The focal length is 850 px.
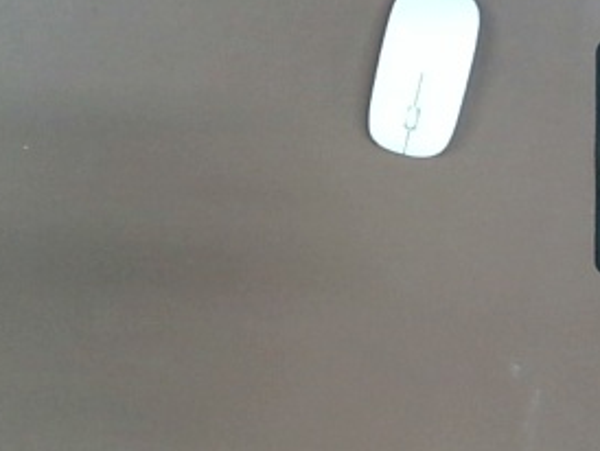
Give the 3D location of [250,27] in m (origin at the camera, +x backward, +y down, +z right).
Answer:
(-0.564, -0.132, -0.032)

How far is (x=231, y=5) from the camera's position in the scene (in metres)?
0.562

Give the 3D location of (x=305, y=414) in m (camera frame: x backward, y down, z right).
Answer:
(-0.633, 0.139, 0.005)

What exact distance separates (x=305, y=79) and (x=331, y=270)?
0.134 meters

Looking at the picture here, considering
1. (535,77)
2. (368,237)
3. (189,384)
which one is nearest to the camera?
(535,77)

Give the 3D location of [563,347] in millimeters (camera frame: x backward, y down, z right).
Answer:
(-587, 86, 186)

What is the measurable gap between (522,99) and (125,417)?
373 mm

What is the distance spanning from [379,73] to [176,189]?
0.165 meters

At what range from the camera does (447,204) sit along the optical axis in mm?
574

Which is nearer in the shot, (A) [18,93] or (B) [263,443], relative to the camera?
(A) [18,93]

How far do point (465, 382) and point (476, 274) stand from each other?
8.1cm

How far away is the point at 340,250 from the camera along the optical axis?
0.595m

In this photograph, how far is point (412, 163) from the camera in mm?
571

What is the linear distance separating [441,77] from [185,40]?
6.83 inches

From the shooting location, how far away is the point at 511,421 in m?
0.609

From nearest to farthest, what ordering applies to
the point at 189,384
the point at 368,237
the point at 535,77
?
1. the point at 535,77
2. the point at 368,237
3. the point at 189,384

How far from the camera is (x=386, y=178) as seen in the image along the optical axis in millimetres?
577

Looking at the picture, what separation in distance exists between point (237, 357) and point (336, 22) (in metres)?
0.251

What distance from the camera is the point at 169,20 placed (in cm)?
57.2

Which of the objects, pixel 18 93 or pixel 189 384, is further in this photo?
pixel 189 384

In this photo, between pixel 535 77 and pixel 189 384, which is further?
pixel 189 384

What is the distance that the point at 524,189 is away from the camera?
563 mm

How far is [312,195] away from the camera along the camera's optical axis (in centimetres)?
58.8
